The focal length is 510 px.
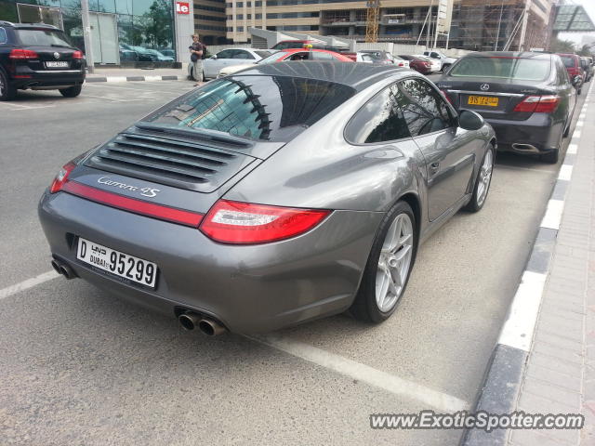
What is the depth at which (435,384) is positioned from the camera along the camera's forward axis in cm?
251

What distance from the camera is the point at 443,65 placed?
41.7 meters

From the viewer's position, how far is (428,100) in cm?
377

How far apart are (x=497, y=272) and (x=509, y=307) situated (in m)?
0.74

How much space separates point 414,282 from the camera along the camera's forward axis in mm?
3576

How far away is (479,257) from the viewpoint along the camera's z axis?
13.4 ft

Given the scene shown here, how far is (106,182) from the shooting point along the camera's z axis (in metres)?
2.51

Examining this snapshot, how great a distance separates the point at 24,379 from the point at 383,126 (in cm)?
229

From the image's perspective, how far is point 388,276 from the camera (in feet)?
9.57

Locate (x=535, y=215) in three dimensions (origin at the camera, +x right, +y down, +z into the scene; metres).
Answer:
(2.45, -0.08, 5.25)

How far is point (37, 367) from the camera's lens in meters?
2.47

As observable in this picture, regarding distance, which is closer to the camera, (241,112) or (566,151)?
(241,112)

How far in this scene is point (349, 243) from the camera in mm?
2422

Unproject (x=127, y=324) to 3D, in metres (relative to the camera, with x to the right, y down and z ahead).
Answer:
(-0.95, 0.57, 2.86)

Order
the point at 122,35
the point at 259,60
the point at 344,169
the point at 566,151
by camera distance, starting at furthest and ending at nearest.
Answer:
1. the point at 122,35
2. the point at 259,60
3. the point at 566,151
4. the point at 344,169

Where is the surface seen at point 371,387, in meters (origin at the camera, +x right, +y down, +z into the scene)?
(0.36, 0.79, 2.45)

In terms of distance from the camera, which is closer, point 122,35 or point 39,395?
point 39,395

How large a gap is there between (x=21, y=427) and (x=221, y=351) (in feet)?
3.13

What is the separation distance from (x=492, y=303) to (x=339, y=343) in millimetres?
1193

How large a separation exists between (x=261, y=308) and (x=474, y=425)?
103 cm

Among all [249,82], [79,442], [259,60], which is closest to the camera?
[79,442]

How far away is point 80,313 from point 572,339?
2.77 meters
